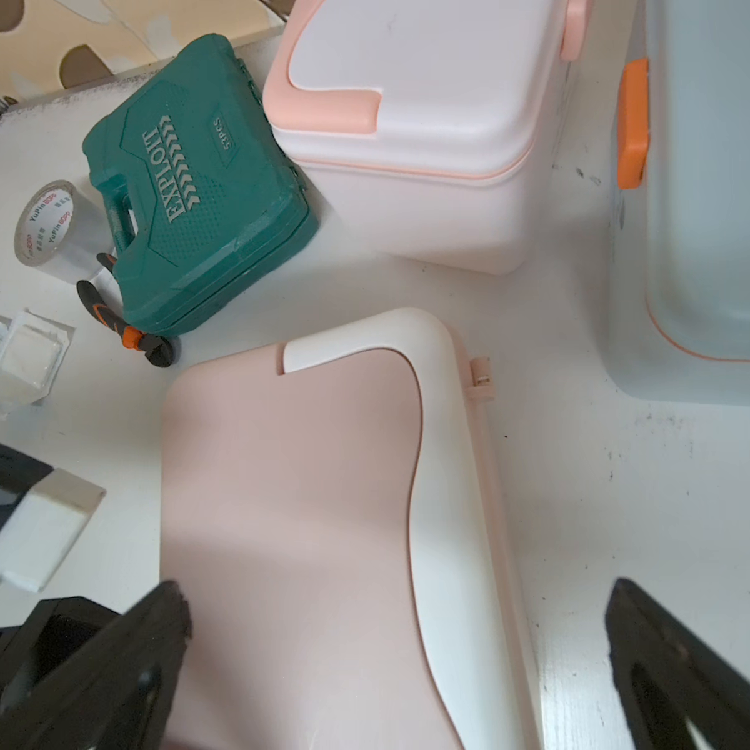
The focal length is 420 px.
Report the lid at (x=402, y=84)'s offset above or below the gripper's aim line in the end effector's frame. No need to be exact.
Around 11 centimetres up, I think.
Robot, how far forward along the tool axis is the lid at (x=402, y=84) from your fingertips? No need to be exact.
19 centimetres or so.
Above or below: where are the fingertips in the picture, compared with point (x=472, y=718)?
In the picture, the fingertips are above point (x=472, y=718).
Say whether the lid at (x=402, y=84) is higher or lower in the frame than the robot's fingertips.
In the frame, the lid at (x=402, y=84) appears higher than the robot's fingertips.
